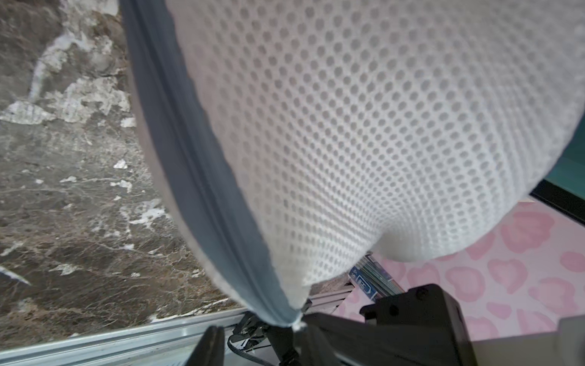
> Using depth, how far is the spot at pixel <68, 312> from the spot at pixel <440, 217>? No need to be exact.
~28 centimeters
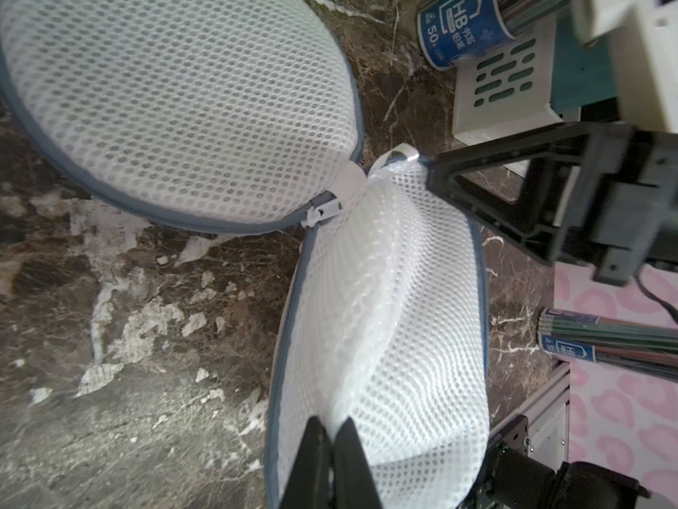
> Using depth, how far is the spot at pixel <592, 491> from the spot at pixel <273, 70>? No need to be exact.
~48 centimeters
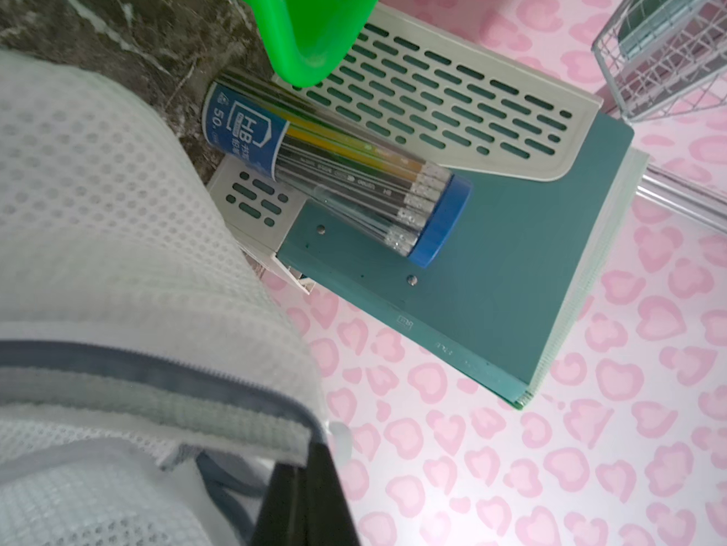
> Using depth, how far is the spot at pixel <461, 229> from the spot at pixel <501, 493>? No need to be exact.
~58 centimeters
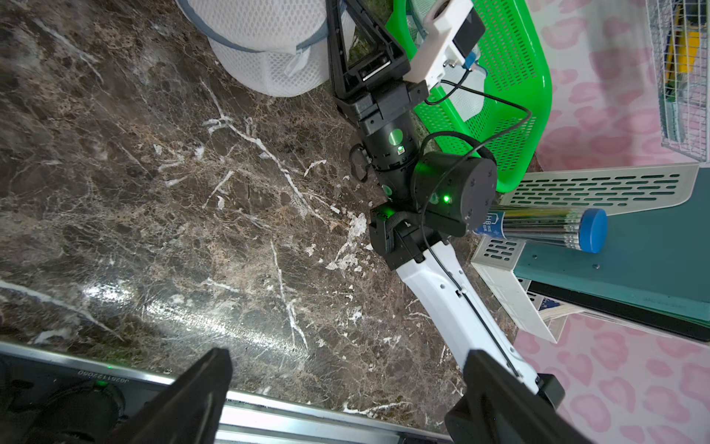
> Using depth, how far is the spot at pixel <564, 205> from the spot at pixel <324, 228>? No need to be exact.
~50 centimeters
